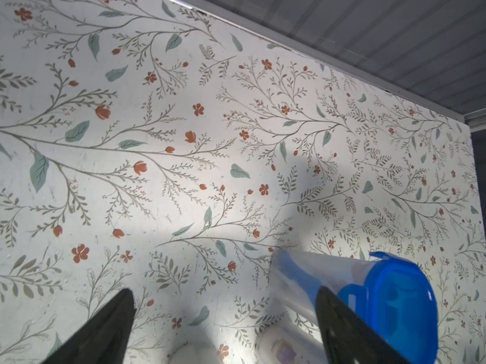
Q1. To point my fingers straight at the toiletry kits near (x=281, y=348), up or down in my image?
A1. down

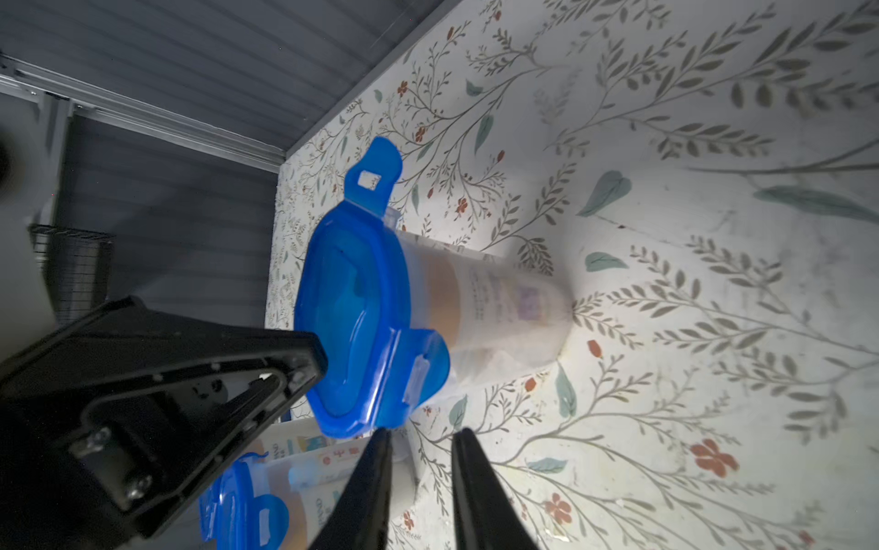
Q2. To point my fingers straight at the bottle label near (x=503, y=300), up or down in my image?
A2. up

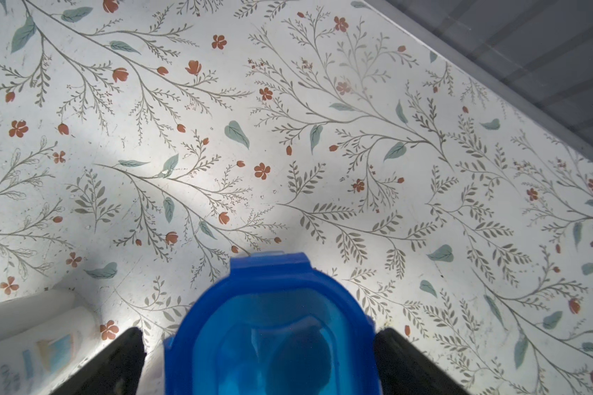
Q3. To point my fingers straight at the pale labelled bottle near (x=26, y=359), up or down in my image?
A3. down

